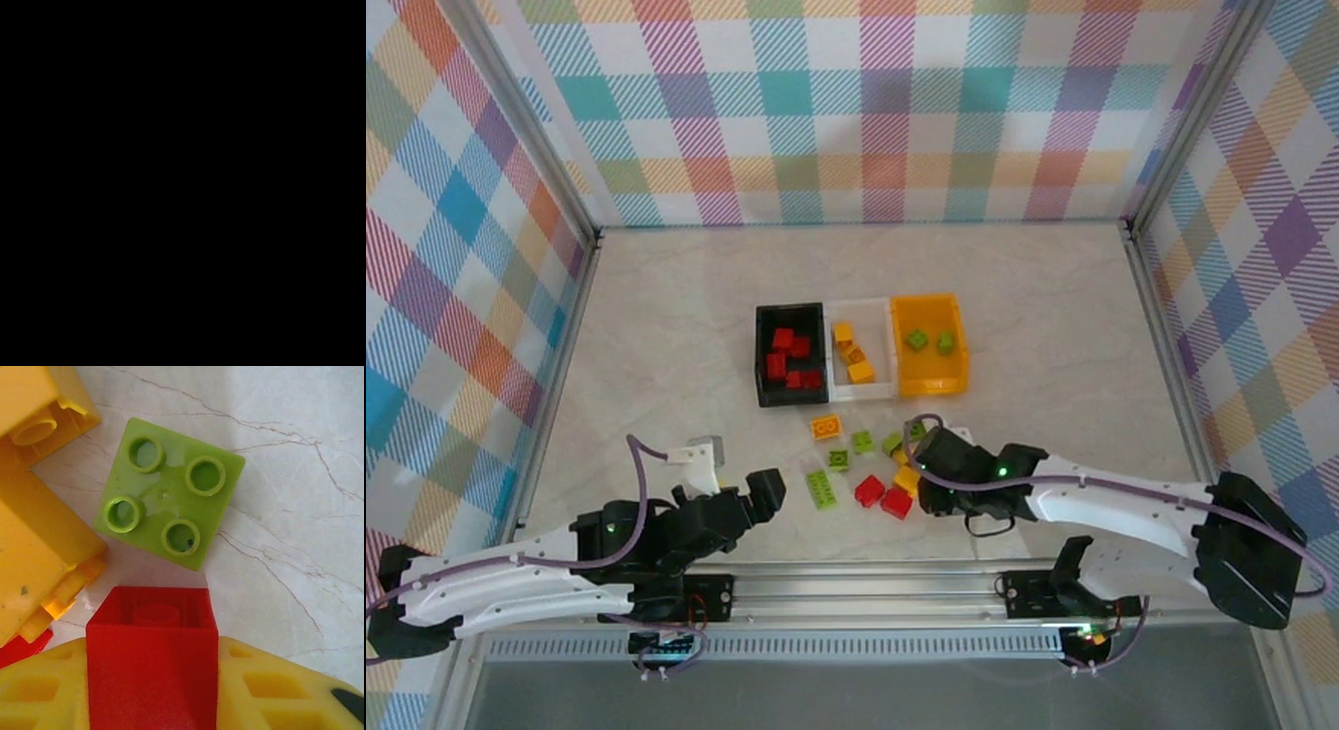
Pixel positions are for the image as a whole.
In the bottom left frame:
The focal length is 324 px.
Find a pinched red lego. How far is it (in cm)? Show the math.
Pixel: (150, 651)
Opposite edges: (87, 658), (217, 658)
Span in pixels = 217 - 87 = 130 px
Actual span: about 2.9 cm
Distance = focal length * actual span / span in pixels = 324 * 2.9 / 130 = 7.2 cm
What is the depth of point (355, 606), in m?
0.096
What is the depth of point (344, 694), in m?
0.060
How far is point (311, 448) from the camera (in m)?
0.092
